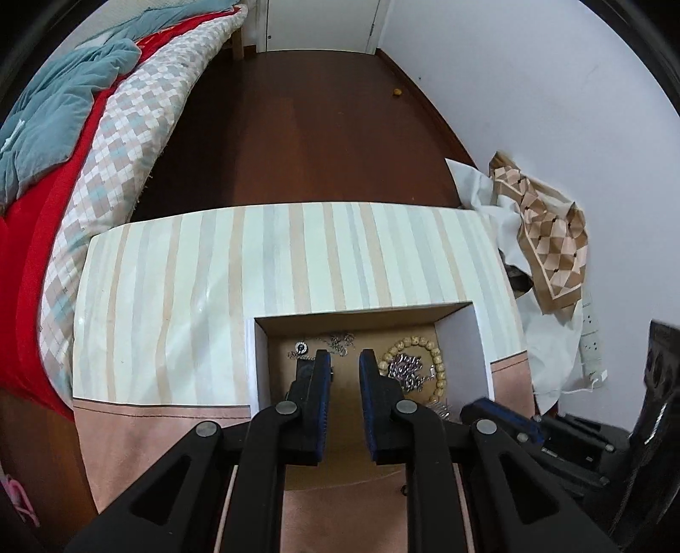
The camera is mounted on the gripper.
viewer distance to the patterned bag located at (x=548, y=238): 57 centimetres
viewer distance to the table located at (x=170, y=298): 22 centimetres
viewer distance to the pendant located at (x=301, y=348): 23 centimetres
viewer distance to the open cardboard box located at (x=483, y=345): 18 centimetres
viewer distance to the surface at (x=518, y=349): 27 centimetres
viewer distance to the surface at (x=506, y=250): 63 centimetres
